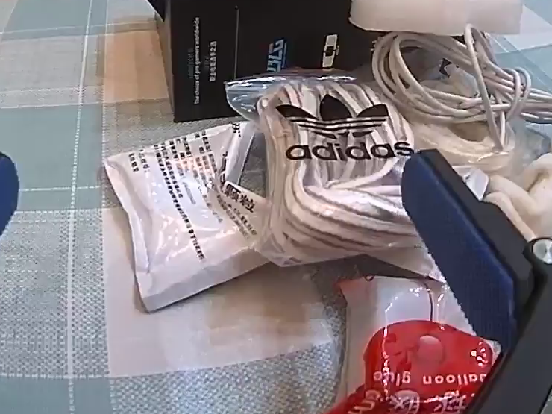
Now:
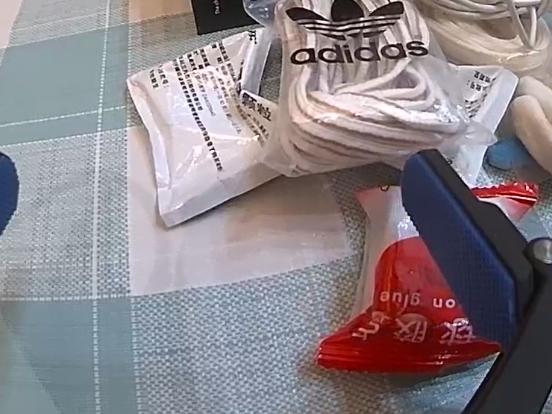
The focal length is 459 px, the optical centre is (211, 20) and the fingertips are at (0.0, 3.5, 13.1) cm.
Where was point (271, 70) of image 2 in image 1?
[250, 163]
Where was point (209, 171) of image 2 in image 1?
[190, 258]
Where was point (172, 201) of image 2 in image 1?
[153, 285]
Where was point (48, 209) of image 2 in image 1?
[18, 283]
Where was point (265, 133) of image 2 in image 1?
[248, 223]
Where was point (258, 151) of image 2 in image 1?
[242, 241]
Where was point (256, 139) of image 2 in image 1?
[237, 230]
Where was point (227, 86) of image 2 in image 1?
[207, 176]
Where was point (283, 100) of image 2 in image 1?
[278, 192]
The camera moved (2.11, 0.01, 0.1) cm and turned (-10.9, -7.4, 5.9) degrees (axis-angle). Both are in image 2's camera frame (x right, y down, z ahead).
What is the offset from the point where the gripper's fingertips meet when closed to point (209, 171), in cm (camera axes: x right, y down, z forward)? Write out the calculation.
In image 1: (190, 258)
Lens distortion: large, but it has little effect on this depth
Without the rotation = (190, 258) rotated by (10.9, 7.4, -5.9) degrees = (267, 155)
Disparity in x = 267 - 209 = 58 px
Pixels from centre = 267 - 211 = 56 px
Depth = (focal length * move right - pixels from centre * move ahead) / disparity = (459 * 2.11 - 56 * 0.1) / 58 = (968.49 - 5.6) / 58 = 962.89 / 58 = 16.6 cm
Right of the camera ≈ -0.1 cm
Down from the camera ≈ 5.7 cm
Offset = (right, down, depth) - fingertips = (-0.1, 5.7, 16.6) - (0.0, 3.5, 13.1) = (-0.1, 2.2, 3.5) cm
Between the fingers? no
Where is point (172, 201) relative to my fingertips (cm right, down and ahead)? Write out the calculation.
In image 1: (153, 285)
Lens distortion: large, but it has little effect on this depth
Without the rotation = (153, 285) rotated by (10.9, 7.4, -5.9) degrees = (236, 179)
Disparity in x = 236 - 172 = 64 px
Pixels from centre = 236 - 211 = 25 px
Depth = (focal length * move right - pixels from centre * move ahead) / disparity = (459 * 2.11 - 25 * 0.1) / 64 = (968.49 - 2.5) / 64 = 965.99 / 64 = 15.1 cm
Right of the camera ≈ -1.4 cm
Down from the camera ≈ 6.3 cm
Offset = (right, down, depth) - fingertips = (-1.4, 6.3, 15.1) - (0.0, 3.5, 13.1) = (-1.4, 2.8, 2.0) cm
Between the fingers? no
